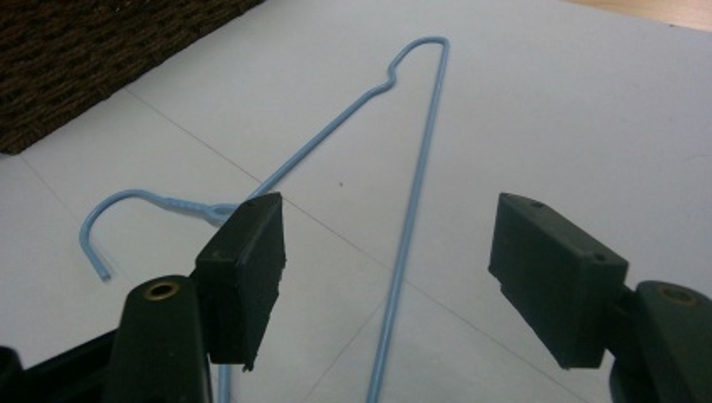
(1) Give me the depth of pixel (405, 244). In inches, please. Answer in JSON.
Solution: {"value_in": 7.7}
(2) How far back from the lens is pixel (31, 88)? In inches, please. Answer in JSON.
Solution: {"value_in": 10.4}
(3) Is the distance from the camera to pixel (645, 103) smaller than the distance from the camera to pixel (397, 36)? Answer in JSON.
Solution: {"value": true}
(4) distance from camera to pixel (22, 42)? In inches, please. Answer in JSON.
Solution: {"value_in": 9.8}
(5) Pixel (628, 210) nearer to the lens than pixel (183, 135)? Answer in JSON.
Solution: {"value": true}
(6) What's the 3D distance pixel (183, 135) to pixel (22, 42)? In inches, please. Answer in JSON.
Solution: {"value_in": 4.7}
